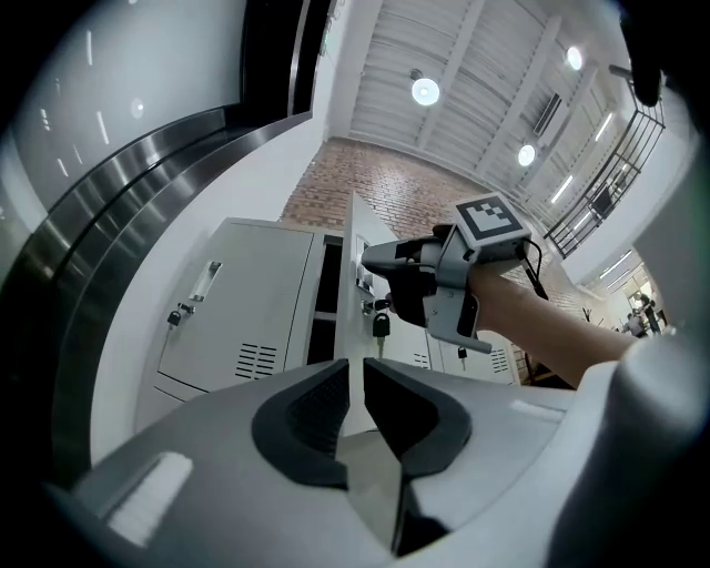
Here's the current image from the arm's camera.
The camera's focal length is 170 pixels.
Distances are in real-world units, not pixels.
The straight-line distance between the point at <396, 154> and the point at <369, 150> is 0.56 meters.
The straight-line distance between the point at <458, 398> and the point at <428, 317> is 0.10 meters.
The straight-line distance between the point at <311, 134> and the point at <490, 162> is 4.36 meters.
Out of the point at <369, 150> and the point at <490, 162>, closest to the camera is the point at <369, 150>.
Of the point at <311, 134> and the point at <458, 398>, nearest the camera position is the point at <458, 398>.
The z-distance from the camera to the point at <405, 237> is 1.23 meters.
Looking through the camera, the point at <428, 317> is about 0.15 meters away.
